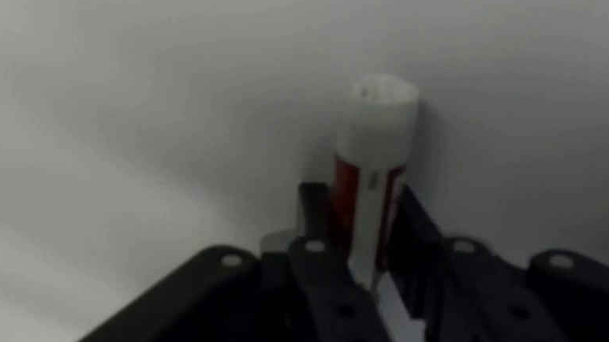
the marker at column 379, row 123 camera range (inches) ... 5
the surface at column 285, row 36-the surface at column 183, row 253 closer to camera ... surface at column 285, row 36
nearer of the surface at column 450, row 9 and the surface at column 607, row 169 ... surface at column 450, row 9
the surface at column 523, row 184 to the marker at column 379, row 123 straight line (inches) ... 2
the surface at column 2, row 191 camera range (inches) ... 6
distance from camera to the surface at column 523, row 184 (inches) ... 7
